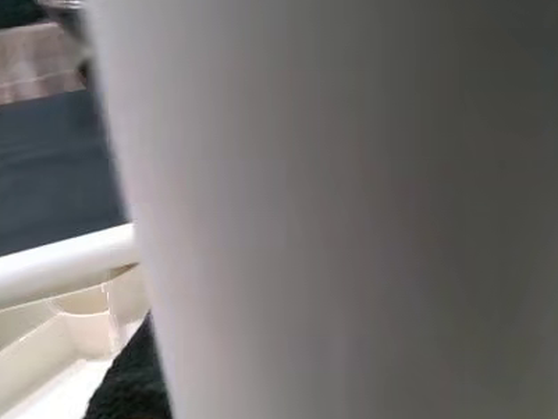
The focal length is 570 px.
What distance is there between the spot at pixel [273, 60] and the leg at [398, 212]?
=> The distance is about 0.6 inches.
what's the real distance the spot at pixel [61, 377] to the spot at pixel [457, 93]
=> Straight line: 13.1 inches.
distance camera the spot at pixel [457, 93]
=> Its depth is about 1.7 inches.
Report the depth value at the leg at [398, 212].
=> Close to 1.8 inches.
